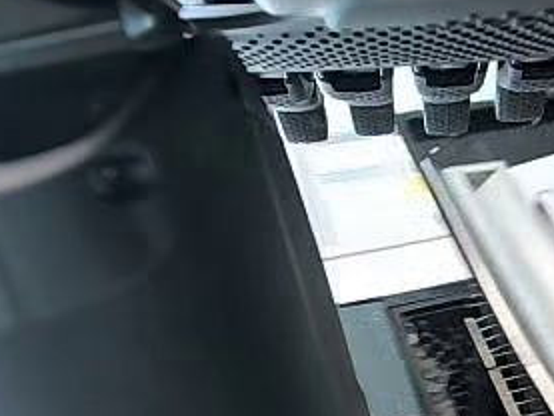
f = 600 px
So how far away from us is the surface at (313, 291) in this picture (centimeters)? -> 7.0
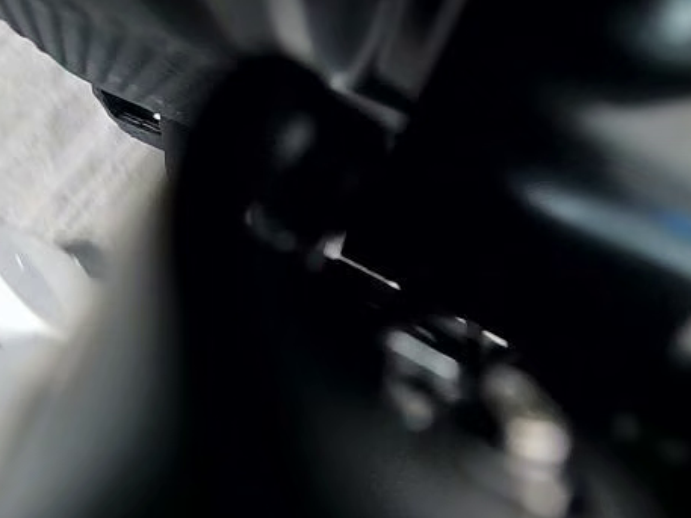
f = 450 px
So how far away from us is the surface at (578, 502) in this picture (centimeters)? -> 6.3
